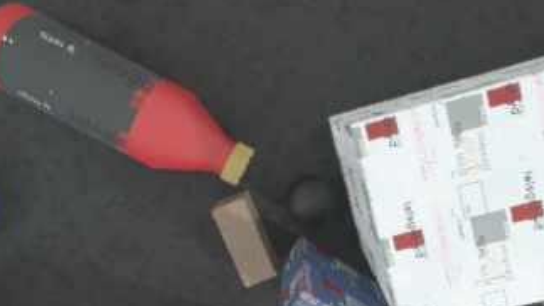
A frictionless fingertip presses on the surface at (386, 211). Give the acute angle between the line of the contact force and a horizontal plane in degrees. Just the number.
90
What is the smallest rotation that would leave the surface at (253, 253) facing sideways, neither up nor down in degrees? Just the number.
89
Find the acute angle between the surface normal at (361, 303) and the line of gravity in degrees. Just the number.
90
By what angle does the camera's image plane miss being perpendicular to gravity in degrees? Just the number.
7
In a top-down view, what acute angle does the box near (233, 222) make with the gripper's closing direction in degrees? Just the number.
68
